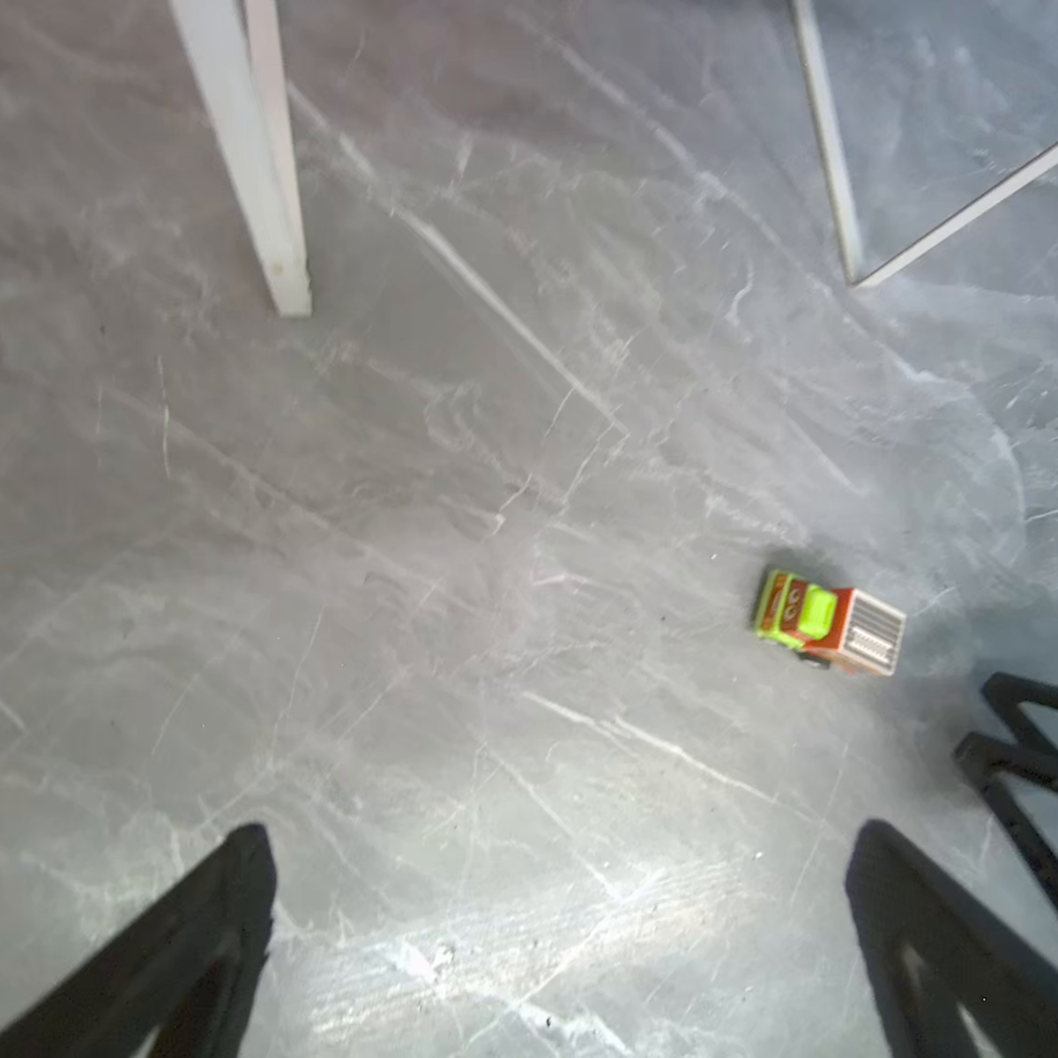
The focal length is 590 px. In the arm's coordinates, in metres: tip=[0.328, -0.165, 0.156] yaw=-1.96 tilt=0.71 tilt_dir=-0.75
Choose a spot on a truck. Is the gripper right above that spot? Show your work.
Truck: at (830, 627)
Where the gripper would land: (450, 730)
Error right in the image ≈ 0.153 m
Error up in the image ≈ 0.037 m
Image right, in the arm's axes = (cos(yaw), sin(yaw)) = (cos(-1.96), sin(-1.96)) = (-0.379, -0.925)
Image up, in the arm's axes = (-sin(yaw), cos(yaw)) = (0.925, -0.379)
Move = error right * image right + error up * image up = 0.153 * (-0.379, -0.925) + 0.037 * (0.925, -0.379) = (-0.024, -0.156) m
Target = tip + move = (0.328, -0.165) + (-0.024, -0.156) = (0.304, -0.321) m
Distance to move = sqrt((-0.024)^2 + (-0.156)^2) = 0.158 m
Lined up (within 0.02 m)? 0.158 >= 0.02, so no
